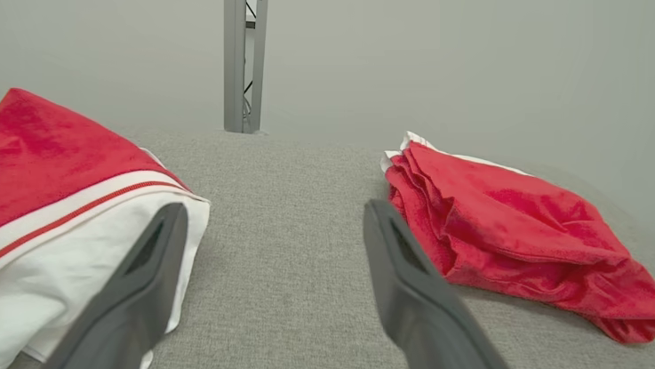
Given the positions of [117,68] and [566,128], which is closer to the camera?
[117,68]

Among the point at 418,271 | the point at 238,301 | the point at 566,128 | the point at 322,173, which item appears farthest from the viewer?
the point at 566,128

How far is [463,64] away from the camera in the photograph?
0.775 meters

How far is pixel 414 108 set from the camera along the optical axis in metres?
0.807

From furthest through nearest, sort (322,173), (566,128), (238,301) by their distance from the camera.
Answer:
(566,128), (322,173), (238,301)

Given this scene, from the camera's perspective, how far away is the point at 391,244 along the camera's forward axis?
0.094 m

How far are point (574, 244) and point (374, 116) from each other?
54.1 cm

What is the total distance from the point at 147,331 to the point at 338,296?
20.2 cm

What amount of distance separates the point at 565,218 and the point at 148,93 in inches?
26.08

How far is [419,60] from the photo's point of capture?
767 mm

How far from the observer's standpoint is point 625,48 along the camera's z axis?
2.550 feet

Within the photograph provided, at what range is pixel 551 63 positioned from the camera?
2.567ft

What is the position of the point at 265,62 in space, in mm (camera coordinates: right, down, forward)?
(-111, -213, 754)

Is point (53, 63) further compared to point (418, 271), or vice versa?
point (53, 63)

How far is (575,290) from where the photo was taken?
0.285 m

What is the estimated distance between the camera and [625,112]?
831 millimetres

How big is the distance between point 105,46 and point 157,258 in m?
0.757

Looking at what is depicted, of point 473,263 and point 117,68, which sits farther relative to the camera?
point 117,68

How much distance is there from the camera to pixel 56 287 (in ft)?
0.644

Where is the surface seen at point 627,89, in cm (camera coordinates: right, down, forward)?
(50.8, -16.4, 81.1)

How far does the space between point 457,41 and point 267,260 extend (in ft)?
1.984

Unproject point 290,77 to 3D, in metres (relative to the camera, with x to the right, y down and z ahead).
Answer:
(-0.069, -0.189, 0.770)

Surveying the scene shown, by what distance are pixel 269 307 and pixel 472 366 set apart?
0.650 ft
